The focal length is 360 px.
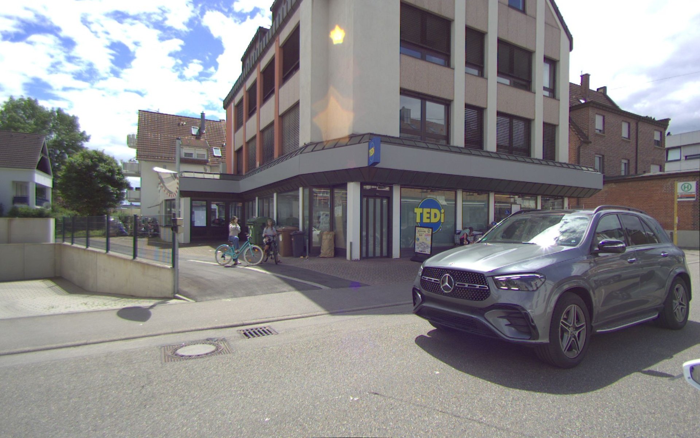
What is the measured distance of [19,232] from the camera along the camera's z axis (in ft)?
49.9

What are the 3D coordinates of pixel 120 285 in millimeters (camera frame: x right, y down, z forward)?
(-6178, 1619, 9542)

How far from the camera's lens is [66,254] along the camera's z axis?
46.9 feet

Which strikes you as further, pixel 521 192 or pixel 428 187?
pixel 521 192

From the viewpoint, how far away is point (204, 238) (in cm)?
2111

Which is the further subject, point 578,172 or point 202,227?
point 202,227

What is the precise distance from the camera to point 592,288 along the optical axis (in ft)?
13.7

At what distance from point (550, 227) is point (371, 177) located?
6.04 meters

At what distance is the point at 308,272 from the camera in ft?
30.5

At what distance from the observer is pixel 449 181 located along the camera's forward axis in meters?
13.2

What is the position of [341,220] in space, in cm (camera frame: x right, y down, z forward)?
(-43, -4, 1432)

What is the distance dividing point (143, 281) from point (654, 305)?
9886 millimetres

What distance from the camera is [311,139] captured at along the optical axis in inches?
523

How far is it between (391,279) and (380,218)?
3825 mm

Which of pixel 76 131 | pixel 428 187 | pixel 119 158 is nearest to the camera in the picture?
pixel 428 187

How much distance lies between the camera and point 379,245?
1270cm

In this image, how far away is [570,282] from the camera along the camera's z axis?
4052mm

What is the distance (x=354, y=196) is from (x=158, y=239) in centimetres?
1588

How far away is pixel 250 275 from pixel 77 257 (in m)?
8.69

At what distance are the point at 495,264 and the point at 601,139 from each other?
29913 mm

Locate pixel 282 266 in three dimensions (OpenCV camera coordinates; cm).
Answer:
(-200, 122, 1018)

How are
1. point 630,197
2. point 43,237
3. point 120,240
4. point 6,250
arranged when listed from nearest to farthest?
point 120,240 → point 6,250 → point 43,237 → point 630,197

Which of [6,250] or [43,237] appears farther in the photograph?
[43,237]
